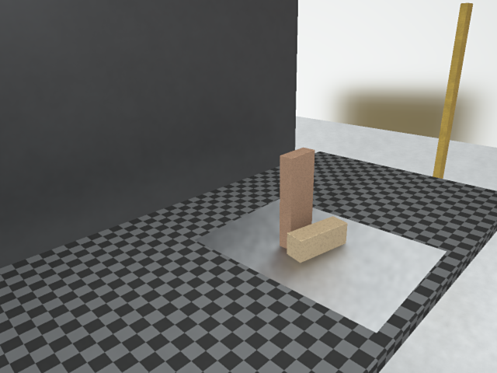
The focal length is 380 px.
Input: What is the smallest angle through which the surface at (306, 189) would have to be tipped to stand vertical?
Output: around 0 deg
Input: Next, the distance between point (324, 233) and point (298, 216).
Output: around 5.8 cm
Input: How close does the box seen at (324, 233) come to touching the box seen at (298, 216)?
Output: around 0.6 cm
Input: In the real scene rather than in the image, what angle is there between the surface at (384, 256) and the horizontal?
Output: around 0 deg
